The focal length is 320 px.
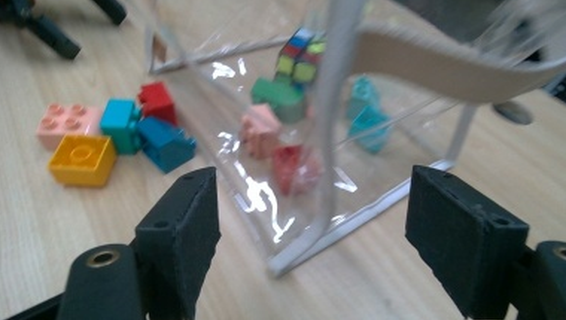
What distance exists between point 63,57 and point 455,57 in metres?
0.357

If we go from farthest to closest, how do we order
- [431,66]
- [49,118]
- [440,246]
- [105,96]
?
1. [105,96]
2. [49,118]
3. [431,66]
4. [440,246]

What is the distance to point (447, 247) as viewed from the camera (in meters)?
0.079

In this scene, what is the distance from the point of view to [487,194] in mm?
285

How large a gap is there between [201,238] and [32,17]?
333 mm

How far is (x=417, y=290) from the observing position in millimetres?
217

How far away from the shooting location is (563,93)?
1.698 meters

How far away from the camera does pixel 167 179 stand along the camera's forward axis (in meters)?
0.250

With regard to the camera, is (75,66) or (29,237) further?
(75,66)

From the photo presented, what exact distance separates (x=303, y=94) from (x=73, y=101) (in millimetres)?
206

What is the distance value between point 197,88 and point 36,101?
13.8 cm

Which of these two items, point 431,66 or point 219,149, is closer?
point 431,66

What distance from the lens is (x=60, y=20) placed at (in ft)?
1.234

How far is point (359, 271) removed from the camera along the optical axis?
0.726ft

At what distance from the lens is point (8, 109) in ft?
0.901

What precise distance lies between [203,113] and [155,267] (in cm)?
24.9

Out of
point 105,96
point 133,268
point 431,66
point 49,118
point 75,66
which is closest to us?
point 133,268

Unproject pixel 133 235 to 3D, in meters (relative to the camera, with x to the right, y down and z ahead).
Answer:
(-0.100, 0.051, 0.216)

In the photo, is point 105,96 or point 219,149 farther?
point 105,96

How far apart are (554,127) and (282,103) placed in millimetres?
325

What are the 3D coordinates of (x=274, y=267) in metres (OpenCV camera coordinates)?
(-0.005, 0.069, 0.206)

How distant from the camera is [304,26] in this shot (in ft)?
1.456

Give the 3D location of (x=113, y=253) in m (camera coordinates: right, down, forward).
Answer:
(-0.034, 0.019, 0.065)
